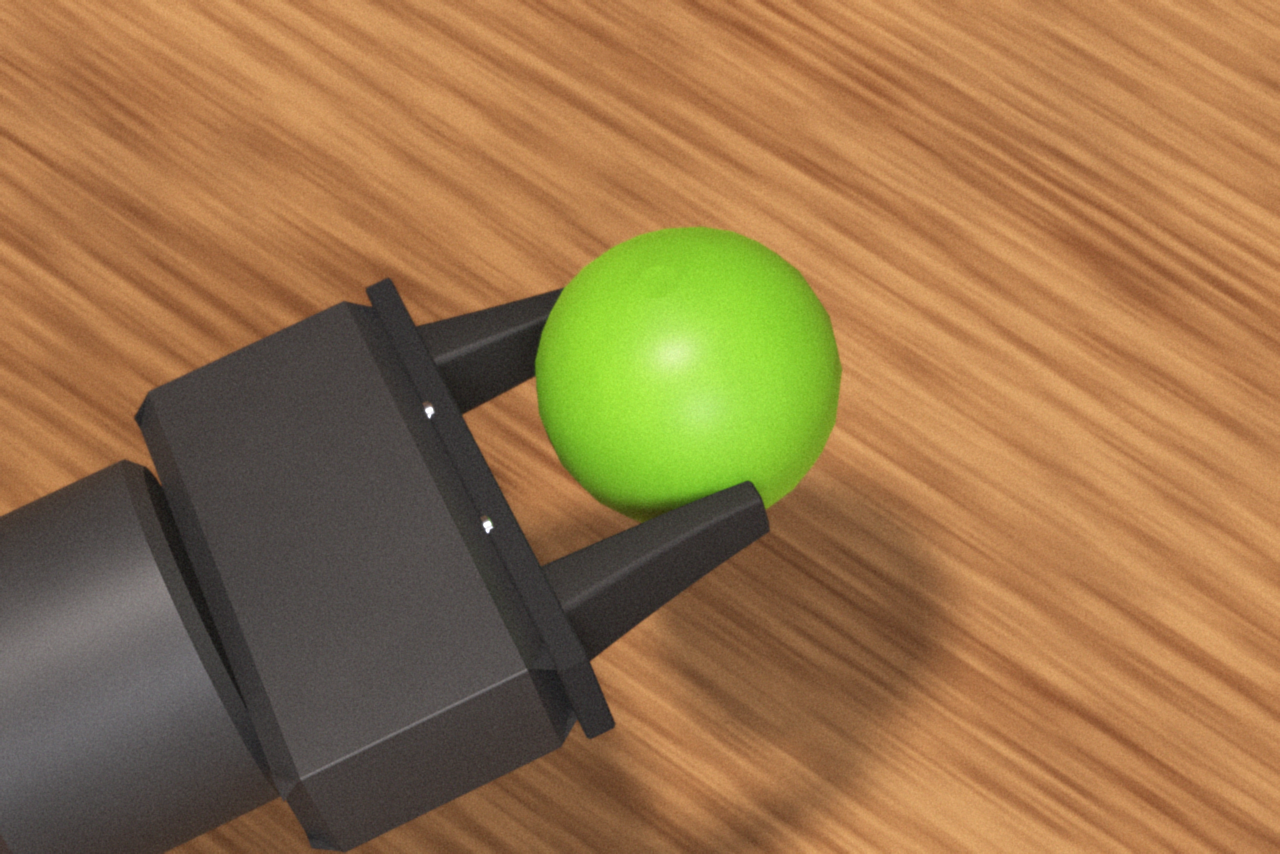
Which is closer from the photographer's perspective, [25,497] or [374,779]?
[374,779]

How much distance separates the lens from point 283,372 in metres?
0.510

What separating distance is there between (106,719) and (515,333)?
117mm

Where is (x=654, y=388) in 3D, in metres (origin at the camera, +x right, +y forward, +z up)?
(0.003, 0.466, 0.007)

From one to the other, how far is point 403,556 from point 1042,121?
0.240m

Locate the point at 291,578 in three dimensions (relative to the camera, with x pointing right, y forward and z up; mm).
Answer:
(-66, 474, -29)

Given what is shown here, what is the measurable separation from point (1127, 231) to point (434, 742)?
0.255 meters

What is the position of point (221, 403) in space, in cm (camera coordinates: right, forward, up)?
(-8.5, 50.8, 0.5)

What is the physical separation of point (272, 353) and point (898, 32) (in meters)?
0.210

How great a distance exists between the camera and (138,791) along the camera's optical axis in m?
0.457

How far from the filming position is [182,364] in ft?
2.066

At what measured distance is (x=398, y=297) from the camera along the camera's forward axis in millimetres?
519

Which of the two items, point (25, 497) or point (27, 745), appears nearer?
point (27, 745)

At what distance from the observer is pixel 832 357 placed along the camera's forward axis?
483 millimetres

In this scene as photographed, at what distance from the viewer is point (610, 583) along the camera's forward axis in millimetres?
462

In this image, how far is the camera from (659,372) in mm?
466

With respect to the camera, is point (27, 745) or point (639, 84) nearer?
point (27, 745)

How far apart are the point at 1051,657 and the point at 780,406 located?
151mm

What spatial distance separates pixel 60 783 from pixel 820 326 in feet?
0.539

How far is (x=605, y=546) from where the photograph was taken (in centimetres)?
46.7

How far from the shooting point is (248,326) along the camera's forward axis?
0.632 metres
